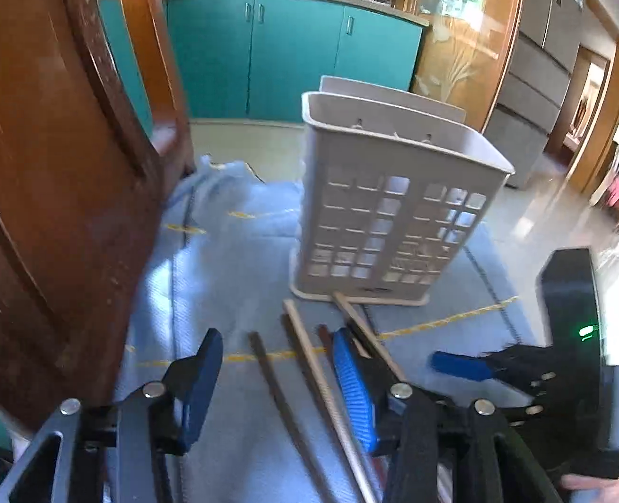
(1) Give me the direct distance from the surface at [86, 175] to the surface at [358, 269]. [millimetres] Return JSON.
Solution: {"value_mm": 185}
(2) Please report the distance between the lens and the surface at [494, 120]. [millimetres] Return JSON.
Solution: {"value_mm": 1291}
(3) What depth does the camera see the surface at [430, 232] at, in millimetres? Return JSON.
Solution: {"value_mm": 183}
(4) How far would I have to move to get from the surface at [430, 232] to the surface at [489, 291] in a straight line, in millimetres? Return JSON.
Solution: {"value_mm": 165}
